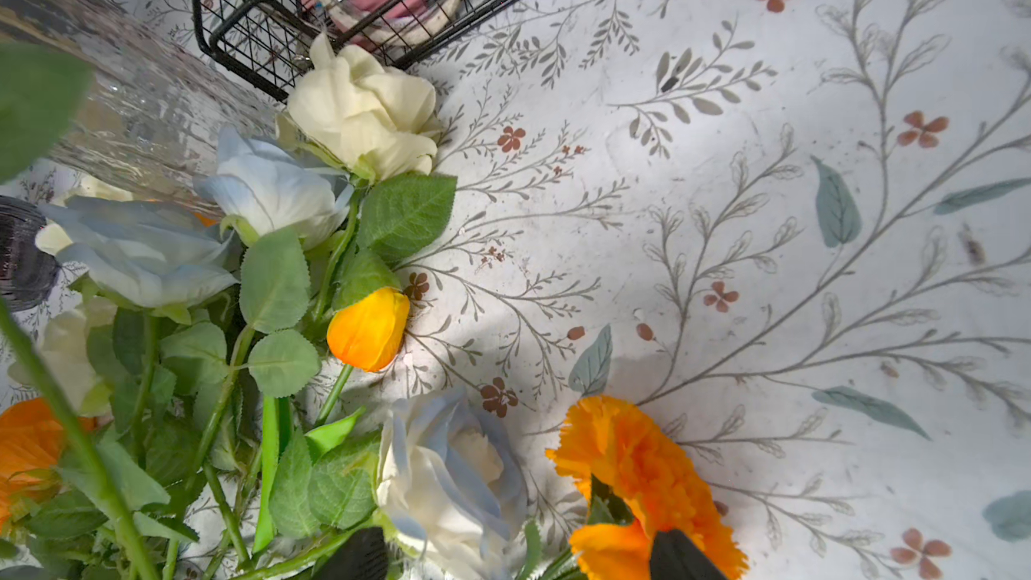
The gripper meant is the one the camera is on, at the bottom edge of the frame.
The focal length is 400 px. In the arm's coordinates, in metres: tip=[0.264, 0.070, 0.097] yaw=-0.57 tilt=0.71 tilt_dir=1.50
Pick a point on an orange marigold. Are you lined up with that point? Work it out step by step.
Orange marigold: pixel (635, 462)
Going straight down, the gripper lands at: (584, 488)
Error right in the image ≈ 0.020 m
Error up in the image ≈ 0.013 m
Image right, in the arm's axes = (cos(yaw), sin(yaw)) = (cos(-0.57), sin(-0.57)) = (0.842, -0.540)
Image up, in the arm's axes = (-sin(yaw), cos(yaw)) = (0.540, 0.842)
Move = error right × image right + error up × image up = 0.020 × (0.842, -0.540) + 0.013 × (0.540, 0.842) = (0.024, 0.000) m
Goal = tip + move = (0.264, 0.070) + (0.024, 0.000) = (0.288, 0.070) m
Distance to move = √(0.024² + 0.000²) = 0.024 m
Lined up (within 0.02 m)? 0.024 ≥ 0.02, so no
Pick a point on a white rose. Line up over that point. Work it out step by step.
White rose: pixel (451, 485)
Going straight down, the gripper lands at: (584, 488)
Error right in the image ≈ -0.047 m
Error up in the image ≈ 0.001 m
Image right, in the arm's axes = (cos(yaw), sin(yaw)) = (cos(-0.57), sin(-0.57)) = (0.842, -0.540)
Image up, in the arm's axes = (-sin(yaw), cos(yaw)) = (0.540, 0.842)
Move = error right × image right + error up × image up = -0.047 × (0.842, -0.540) + 0.001 × (0.540, 0.842) = (-0.039, 0.026) m
Goal = tip + move = (0.264, 0.070) + (-0.039, 0.026) = (0.225, 0.096) m
Distance to move = √((-0.039)² + 0.026²) = 0.047 m
Lined up before the move (within 0.02 m)? 0.047 ≥ 0.02, so no
